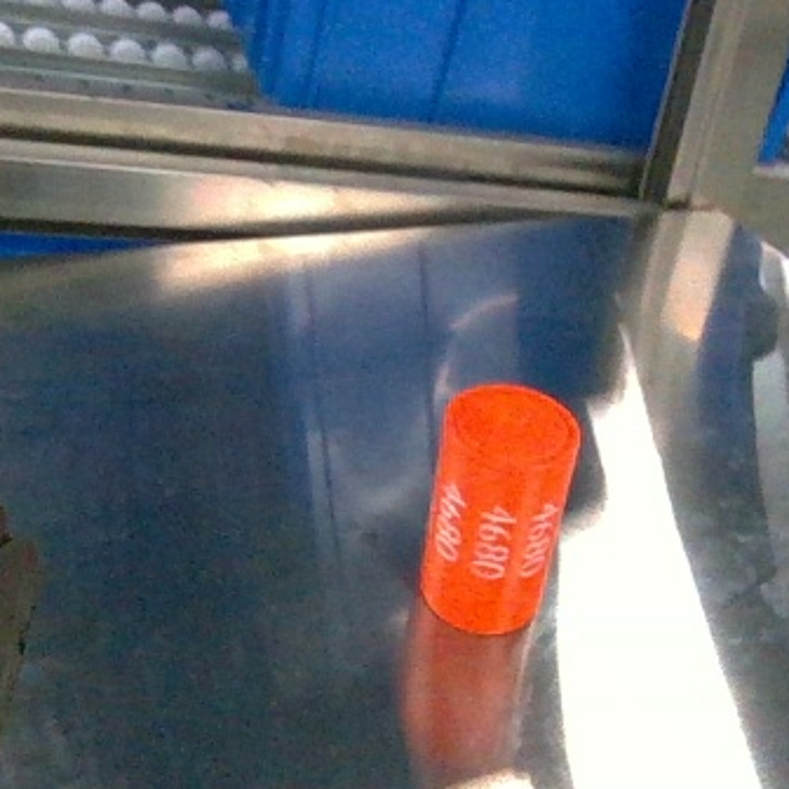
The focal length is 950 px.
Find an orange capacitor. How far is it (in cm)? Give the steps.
Position in the image: (510, 442)
Edge pixels: (481, 633), (519, 385)
Apparent size = √((519 - 481)² + (633 - 385)²) = 251 px
Real size ≈ 9.6 cm
Depth = focal length × real size / apparent size = 950 × 9.6 / 251 = 36.3 cm
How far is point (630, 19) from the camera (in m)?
0.718
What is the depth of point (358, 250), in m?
0.627
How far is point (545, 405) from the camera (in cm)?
35.3
